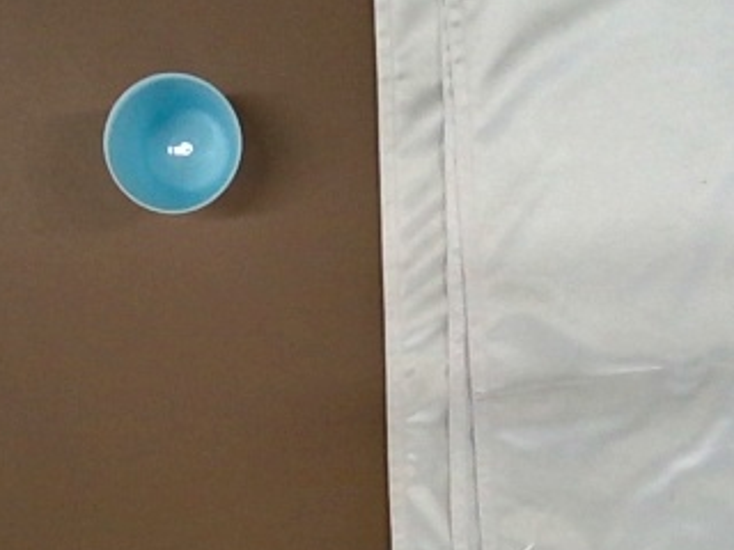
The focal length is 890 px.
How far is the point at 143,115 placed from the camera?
0.531 meters

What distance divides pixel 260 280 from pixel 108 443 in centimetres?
14.9

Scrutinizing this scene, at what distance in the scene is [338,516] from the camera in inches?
23.47

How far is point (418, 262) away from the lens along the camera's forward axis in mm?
587

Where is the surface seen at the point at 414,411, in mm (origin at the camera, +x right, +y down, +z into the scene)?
(30, 92, 594)

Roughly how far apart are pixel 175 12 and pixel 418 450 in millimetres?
325

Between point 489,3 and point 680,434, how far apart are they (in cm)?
31.2

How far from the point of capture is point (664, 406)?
611mm

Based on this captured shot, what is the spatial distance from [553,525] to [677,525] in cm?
8.6

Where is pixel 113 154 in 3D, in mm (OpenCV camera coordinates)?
(-148, -70, 513)

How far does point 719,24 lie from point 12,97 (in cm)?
45.2

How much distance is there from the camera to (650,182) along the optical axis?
599mm

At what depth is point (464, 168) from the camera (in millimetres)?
585

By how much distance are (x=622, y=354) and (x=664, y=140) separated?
0.463ft

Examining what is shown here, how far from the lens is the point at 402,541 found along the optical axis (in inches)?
23.69

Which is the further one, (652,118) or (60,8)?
(652,118)

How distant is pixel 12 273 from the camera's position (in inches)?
22.12

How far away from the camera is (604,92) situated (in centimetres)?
59.1

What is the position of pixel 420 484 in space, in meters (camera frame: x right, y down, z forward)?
(0.036, 0.142, 0.599)
